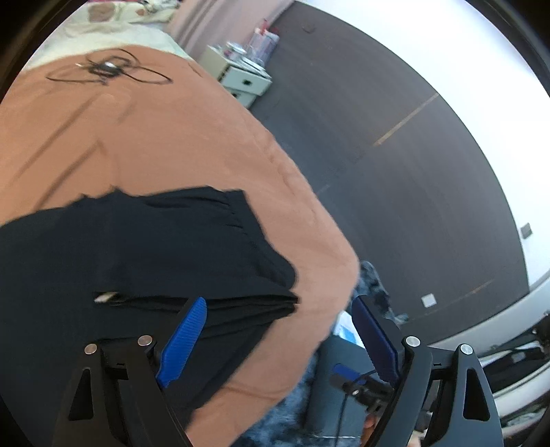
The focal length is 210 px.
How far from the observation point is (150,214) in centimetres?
23.8

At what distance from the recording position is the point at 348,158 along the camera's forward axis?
1.206m

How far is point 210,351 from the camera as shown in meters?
0.213

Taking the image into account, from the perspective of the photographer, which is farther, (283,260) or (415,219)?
(415,219)

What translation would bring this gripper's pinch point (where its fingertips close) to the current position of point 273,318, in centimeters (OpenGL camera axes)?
(-0.4, -8.0, -16.0)

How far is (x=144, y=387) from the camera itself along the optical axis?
0.146 ft

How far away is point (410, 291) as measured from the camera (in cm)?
122.8

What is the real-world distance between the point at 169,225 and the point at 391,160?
1227 mm

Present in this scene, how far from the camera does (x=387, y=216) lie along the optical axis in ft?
3.893

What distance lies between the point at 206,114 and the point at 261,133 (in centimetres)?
18.2

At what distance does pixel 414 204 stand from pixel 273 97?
47.88 inches

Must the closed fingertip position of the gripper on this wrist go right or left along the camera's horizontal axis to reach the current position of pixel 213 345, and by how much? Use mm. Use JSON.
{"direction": "left", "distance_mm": 72}

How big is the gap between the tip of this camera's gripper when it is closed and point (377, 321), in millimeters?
67

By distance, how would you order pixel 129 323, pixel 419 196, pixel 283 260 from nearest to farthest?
pixel 129 323, pixel 283 260, pixel 419 196

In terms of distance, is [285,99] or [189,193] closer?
[189,193]

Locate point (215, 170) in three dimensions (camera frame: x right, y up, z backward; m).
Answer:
(-0.115, 0.130, -0.381)

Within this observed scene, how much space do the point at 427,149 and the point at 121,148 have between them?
4.380 feet

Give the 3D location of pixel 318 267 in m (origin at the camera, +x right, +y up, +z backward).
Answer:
(0.085, -0.059, -0.418)

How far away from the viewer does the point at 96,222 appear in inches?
7.34

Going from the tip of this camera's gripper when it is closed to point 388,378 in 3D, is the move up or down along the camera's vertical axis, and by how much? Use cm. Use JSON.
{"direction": "down", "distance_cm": 2.0}

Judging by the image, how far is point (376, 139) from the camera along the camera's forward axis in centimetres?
106.3

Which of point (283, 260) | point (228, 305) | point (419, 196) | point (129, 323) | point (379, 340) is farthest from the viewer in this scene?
point (419, 196)

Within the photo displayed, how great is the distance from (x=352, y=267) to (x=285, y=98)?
132.7 centimetres

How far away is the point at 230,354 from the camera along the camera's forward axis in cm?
22.7

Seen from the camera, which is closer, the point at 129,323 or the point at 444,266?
the point at 129,323

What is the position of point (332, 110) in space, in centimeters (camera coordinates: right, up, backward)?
(35.8, 80.3, -114.0)

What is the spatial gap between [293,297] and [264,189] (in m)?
0.234
